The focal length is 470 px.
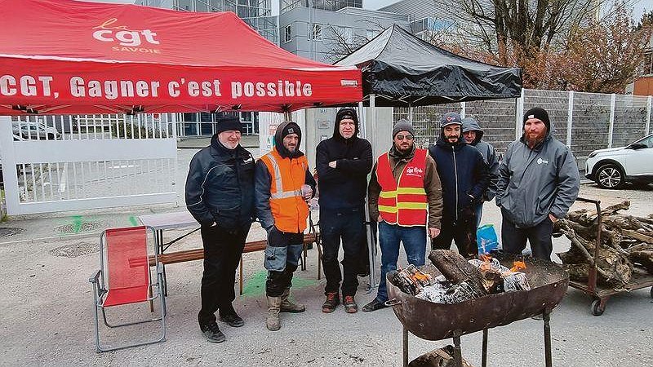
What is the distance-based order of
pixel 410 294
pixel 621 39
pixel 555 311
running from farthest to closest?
pixel 621 39 > pixel 555 311 > pixel 410 294

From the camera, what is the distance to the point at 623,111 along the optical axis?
14.1 meters

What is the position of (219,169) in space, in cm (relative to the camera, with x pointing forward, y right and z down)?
(371, -85, -11)

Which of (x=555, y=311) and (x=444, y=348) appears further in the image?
(x=555, y=311)

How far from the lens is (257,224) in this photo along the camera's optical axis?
812 centimetres

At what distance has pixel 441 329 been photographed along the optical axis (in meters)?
2.44

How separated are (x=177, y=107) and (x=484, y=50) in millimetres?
14495

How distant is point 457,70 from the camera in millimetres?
4805

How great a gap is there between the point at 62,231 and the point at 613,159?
39.3 ft

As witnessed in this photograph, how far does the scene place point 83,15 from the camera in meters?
4.21

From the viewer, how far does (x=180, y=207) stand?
362 inches

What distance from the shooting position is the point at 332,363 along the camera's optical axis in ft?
11.4

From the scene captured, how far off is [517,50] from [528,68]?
83 centimetres

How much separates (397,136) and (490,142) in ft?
25.8

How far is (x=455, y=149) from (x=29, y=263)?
17.7 feet

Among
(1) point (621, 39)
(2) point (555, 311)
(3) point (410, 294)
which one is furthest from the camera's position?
(1) point (621, 39)

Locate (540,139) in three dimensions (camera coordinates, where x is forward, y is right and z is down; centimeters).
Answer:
(398, 183, -38)

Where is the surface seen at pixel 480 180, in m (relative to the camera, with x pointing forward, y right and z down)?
(4.66, 1.54, -0.03)

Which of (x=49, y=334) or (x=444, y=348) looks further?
(x=49, y=334)

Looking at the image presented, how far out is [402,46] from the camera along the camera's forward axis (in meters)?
5.15

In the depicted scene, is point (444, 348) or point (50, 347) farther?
point (50, 347)

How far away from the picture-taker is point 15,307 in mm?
4559

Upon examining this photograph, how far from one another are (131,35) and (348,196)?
2.35 metres
